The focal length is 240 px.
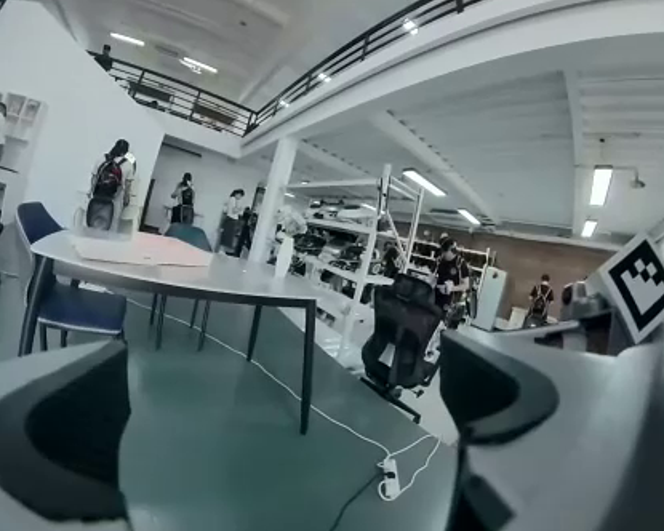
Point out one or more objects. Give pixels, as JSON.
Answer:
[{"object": "paper", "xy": [122, 250]}, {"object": "table", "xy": [232, 282]}, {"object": "white power strip", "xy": [389, 477]}]

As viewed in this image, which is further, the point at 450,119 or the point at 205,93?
the point at 205,93

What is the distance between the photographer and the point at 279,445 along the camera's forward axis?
1005 millimetres

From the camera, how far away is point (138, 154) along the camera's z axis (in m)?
2.785

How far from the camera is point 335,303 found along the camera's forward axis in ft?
7.267

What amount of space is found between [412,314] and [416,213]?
3.671 ft

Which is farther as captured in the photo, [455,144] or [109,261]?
[455,144]

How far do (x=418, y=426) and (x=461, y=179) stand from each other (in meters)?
3.957

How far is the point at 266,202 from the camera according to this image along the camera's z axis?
137.26 inches

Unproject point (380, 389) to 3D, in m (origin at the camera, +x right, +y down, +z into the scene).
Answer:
(0.406, 1.007, 1.935)

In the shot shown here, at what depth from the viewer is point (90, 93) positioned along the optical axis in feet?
6.398

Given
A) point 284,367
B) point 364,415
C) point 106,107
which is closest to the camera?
point 364,415

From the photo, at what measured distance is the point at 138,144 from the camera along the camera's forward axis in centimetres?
274.1

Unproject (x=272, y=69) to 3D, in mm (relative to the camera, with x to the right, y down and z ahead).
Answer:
(-1367, -5074, 4888)

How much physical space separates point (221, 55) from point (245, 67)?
0.928 m

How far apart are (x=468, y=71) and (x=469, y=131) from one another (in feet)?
4.573

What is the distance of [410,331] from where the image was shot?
165.8cm

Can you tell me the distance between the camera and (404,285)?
170.9 cm
